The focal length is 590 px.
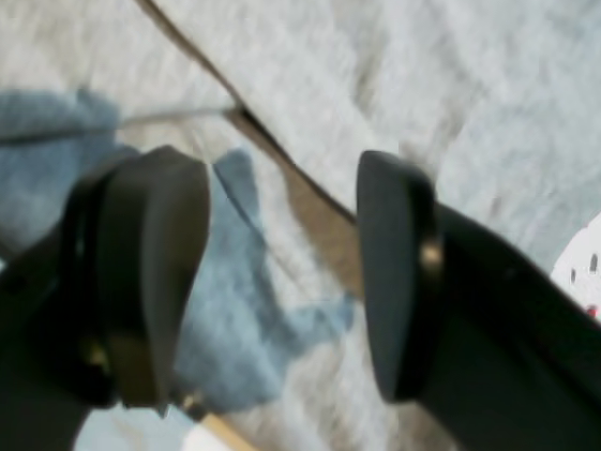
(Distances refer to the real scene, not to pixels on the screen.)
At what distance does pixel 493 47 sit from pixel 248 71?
0.14 metres

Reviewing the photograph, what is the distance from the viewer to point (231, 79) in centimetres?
20.7

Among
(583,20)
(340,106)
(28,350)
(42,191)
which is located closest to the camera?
(28,350)

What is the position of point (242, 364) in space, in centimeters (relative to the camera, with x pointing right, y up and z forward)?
(-2.1, -5.0, 21.2)

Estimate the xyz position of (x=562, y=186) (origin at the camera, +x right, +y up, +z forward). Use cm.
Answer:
(13.6, 2.0, 31.5)

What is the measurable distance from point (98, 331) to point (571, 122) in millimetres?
299

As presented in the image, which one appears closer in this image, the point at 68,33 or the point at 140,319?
the point at 140,319

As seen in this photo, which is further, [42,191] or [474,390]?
[42,191]

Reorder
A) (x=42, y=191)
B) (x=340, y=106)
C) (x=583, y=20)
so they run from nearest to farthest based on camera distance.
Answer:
(x=42, y=191) → (x=340, y=106) → (x=583, y=20)

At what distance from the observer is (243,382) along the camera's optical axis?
0.700ft

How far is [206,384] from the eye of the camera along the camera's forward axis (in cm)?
20.5

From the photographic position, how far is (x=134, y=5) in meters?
0.19

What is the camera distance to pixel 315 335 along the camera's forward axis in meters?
0.23

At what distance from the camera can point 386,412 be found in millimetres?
252

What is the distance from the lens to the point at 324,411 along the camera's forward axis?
23.4 centimetres

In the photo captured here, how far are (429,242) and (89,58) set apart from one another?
13.6cm

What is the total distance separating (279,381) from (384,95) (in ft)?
0.41

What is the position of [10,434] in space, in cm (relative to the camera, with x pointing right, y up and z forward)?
(-3.5, -2.5, 6.9)

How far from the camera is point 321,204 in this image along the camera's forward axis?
228 millimetres

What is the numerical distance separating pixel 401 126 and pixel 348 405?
0.12 meters

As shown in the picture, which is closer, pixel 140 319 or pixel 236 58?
pixel 140 319

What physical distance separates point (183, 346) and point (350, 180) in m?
0.09

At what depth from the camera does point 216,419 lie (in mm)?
209
